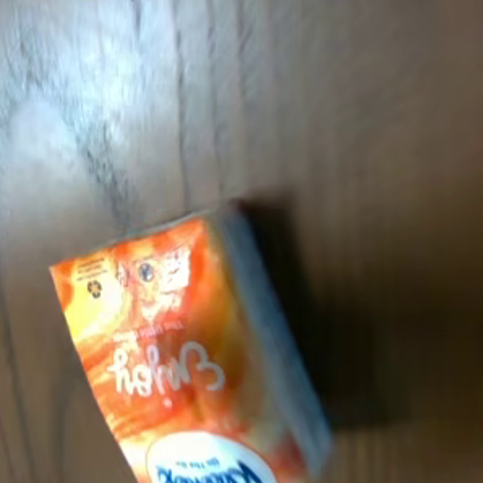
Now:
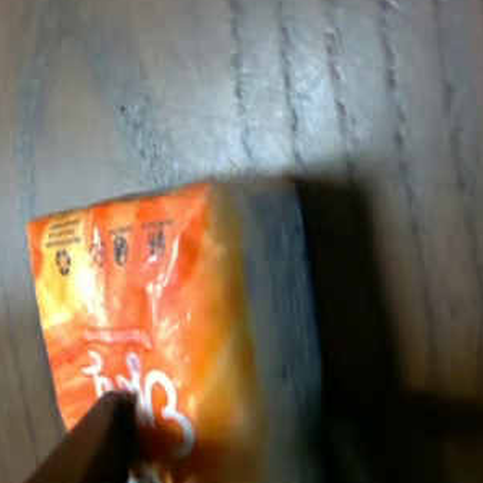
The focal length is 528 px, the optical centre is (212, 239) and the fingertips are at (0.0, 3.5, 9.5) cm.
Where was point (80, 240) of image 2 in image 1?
[107, 271]
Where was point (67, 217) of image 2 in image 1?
[91, 257]
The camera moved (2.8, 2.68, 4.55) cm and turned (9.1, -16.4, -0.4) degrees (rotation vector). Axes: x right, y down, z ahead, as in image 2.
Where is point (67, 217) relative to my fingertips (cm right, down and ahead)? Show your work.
Same point in image 1: (91, 257)
Lens distortion: small
With the camera's turn undone = (91, 257) rotated by (-9.1, 16.4, 0.4) degrees = (243, 341)
Parallax in x = 243 − 67 = 176 px
Pixels from centre = 243 − 212 = 31 px
Depth = (focal length × move right − pixels from centre × move ahead) ÷ parallax = (528 × 2.8 − 31 × 4.55) ÷ 176 = (1478.4 − 141.05) ÷ 176 = 1337.35 ÷ 176 = 7.6 cm
Right of the camera = (x − centre x) × depth ÷ focal length = (67 − 212) × 7.6 ÷ 528 = -2.1 cm
Down from the camera = (y − centre y) × depth ÷ focal length = (217 − 239) × 7.6 ÷ 528 = -0.3 cm
From the fingertips = (right, down, depth) − fingertips = (-2.1, -0.3, 7.6) − (0.0, 3.5, 9.5) = (-2.1, -3.8, -1.9) cm
Would closing now pinch that exact spot? no
